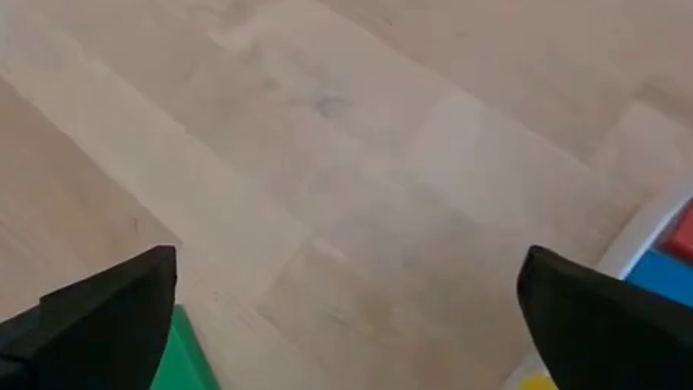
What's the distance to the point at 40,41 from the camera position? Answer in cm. 28.3
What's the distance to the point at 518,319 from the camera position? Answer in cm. 21.1
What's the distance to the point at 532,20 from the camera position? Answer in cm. 22.6
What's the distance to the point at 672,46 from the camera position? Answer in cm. 21.3
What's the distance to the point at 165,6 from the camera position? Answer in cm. 26.7
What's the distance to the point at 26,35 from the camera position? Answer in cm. 28.6
